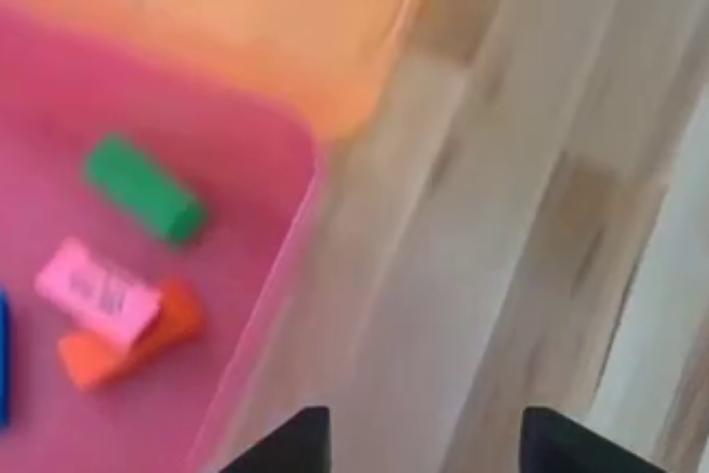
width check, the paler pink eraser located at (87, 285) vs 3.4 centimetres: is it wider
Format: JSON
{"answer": false}
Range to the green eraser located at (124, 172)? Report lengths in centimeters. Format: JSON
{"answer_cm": 26.0}
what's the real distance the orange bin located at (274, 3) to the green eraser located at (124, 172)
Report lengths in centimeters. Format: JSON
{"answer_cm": 9.1}
